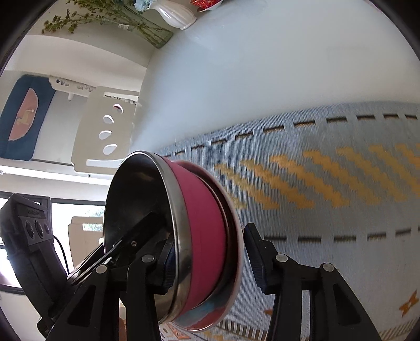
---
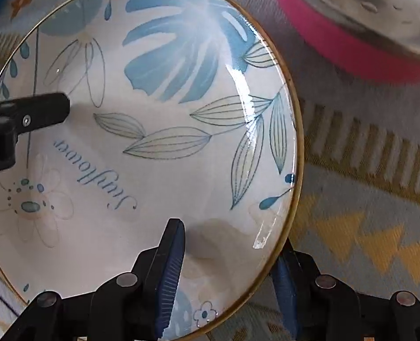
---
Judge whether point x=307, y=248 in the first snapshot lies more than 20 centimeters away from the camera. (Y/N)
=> N
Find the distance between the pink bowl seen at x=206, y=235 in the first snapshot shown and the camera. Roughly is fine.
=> about 9 centimeters
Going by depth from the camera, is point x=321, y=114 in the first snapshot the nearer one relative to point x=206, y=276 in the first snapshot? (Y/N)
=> N
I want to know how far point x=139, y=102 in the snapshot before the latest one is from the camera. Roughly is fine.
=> about 43 centimeters
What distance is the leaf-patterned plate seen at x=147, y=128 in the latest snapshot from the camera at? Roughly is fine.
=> about 14 centimeters
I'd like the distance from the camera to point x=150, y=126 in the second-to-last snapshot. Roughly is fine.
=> about 35 centimeters
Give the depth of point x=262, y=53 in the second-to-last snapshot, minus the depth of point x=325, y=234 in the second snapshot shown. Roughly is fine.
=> 7 centimeters
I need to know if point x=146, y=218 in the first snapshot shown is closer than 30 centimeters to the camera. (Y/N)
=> Y
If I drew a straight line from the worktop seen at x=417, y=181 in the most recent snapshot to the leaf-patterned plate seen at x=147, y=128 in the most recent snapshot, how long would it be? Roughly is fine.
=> about 14 centimeters
